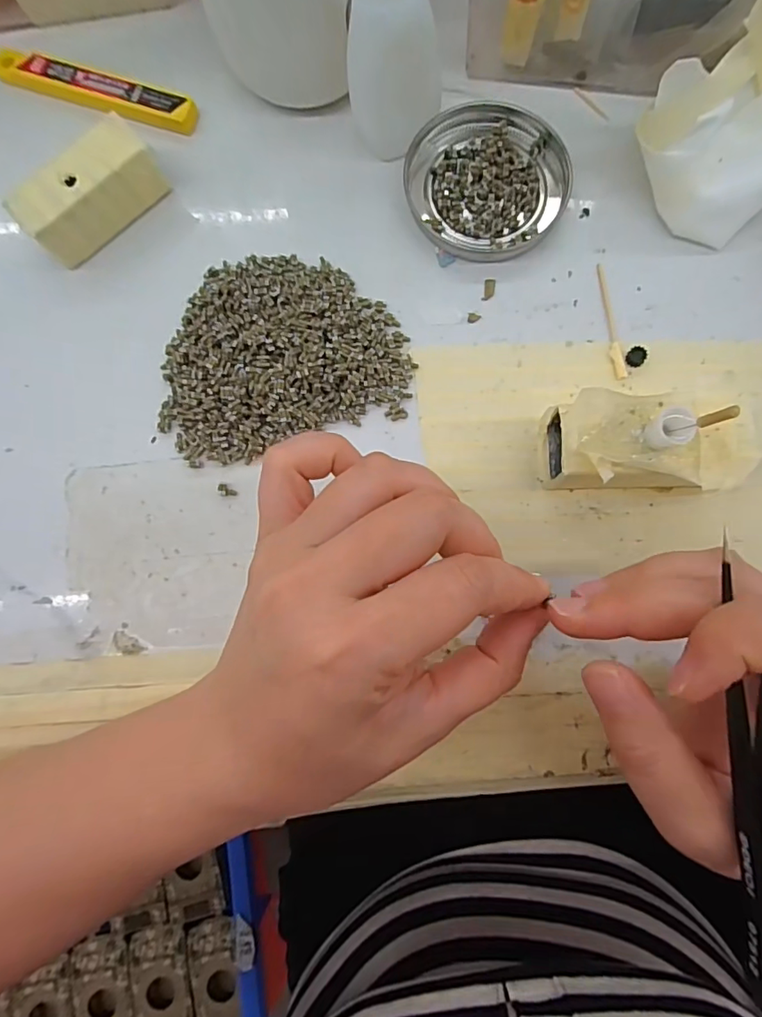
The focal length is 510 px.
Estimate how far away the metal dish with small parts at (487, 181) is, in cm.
25.0
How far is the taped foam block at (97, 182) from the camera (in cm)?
23.7
